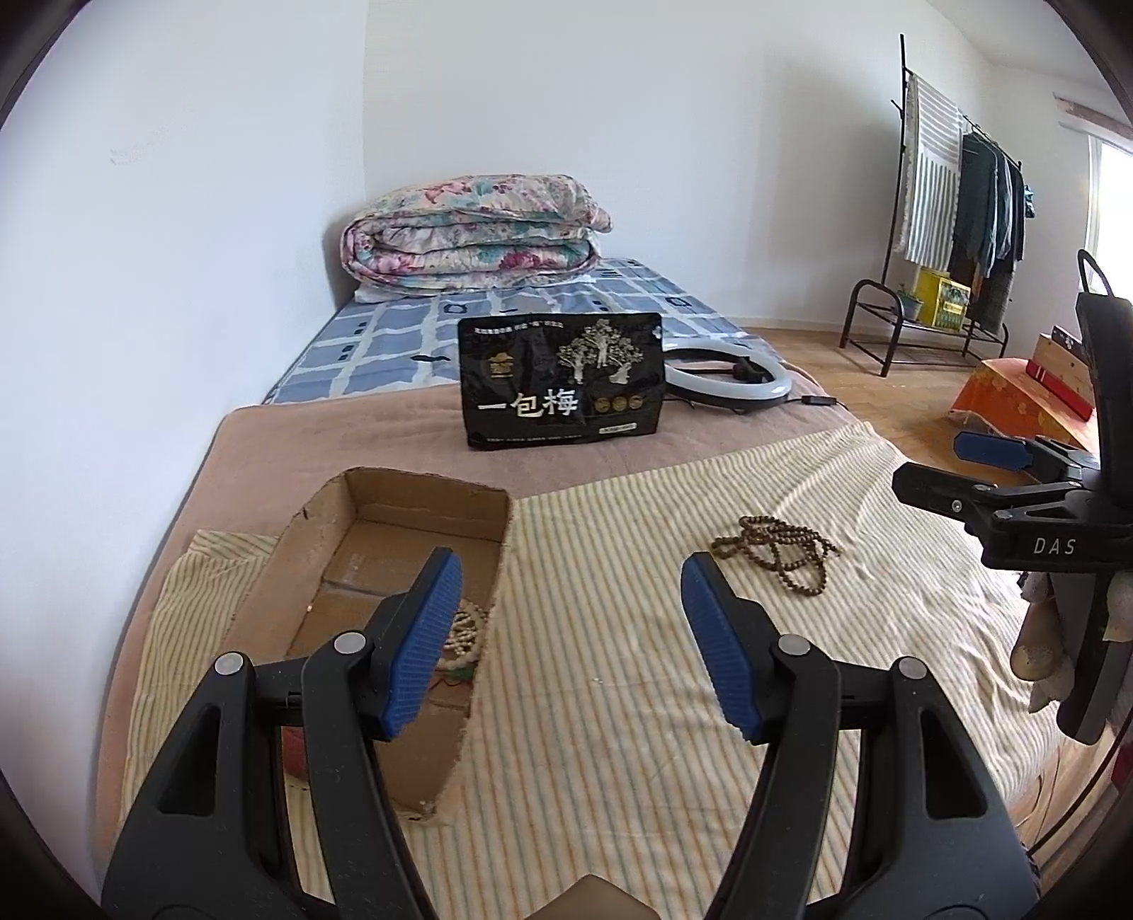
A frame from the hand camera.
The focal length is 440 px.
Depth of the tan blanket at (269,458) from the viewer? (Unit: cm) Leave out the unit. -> 46.5
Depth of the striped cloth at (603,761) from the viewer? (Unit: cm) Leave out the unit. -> 22.3
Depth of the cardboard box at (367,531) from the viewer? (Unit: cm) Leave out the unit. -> 36.9
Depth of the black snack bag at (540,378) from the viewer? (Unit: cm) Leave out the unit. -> 48.1
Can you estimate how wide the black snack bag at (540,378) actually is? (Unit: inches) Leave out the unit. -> 5.8
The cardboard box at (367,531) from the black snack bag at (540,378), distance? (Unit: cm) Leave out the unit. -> 24.6
